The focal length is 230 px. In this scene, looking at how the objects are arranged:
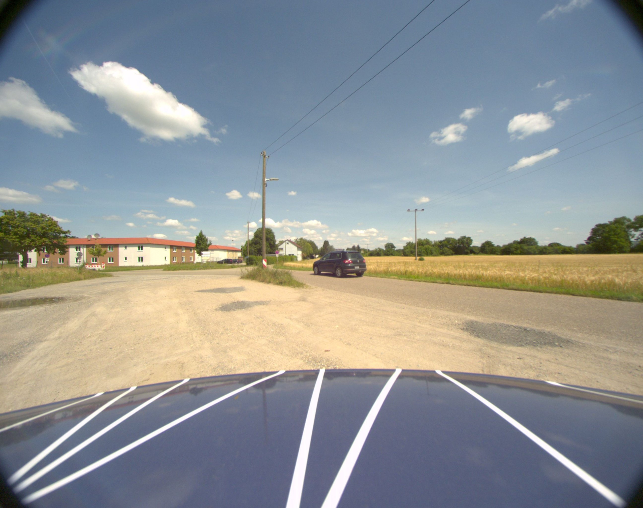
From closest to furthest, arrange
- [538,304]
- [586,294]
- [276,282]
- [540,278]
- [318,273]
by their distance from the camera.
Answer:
1. [538,304]
2. [586,294]
3. [540,278]
4. [276,282]
5. [318,273]

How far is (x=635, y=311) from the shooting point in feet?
18.1

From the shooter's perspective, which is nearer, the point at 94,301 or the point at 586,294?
the point at 586,294

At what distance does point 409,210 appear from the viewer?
5485 centimetres

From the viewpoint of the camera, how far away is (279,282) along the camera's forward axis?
38.0 ft

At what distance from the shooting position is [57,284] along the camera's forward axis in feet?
54.4

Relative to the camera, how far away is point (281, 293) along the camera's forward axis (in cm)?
986

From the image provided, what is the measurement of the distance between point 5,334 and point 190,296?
15.6 feet

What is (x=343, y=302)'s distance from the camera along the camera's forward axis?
25.1 ft

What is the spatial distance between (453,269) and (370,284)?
6.01 metres

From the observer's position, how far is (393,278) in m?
13.2

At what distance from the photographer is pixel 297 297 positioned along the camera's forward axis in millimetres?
8929

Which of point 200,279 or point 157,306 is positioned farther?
point 200,279

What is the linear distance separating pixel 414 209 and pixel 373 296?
52.1 metres

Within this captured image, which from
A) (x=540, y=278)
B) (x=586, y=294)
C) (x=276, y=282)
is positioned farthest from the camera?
(x=276, y=282)

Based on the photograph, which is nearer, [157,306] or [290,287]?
[157,306]

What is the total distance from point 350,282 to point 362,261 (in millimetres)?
1435

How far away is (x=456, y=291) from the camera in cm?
867

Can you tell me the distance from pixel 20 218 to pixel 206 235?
25576 millimetres

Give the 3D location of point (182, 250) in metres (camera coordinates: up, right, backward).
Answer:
(1.84, -41.55, -67.06)

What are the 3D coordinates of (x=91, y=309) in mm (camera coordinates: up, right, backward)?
(-1819, -7930, -7729)

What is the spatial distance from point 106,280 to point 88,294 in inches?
423

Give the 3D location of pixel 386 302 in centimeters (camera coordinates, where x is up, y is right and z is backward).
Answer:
(-150, 205, -730)
